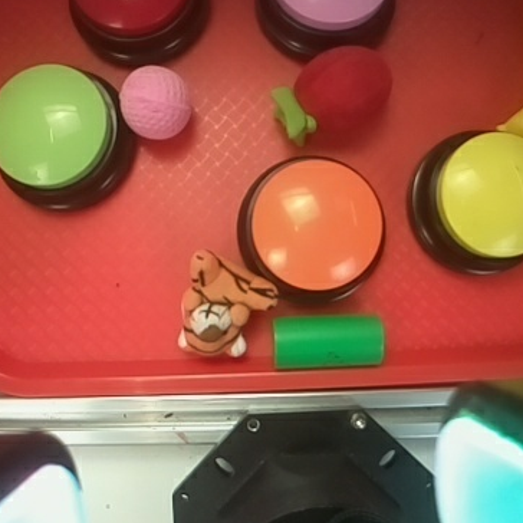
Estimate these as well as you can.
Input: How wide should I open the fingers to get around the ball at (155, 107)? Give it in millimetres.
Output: 37 millimetres
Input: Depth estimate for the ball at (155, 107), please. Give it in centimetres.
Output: 25.1 centimetres
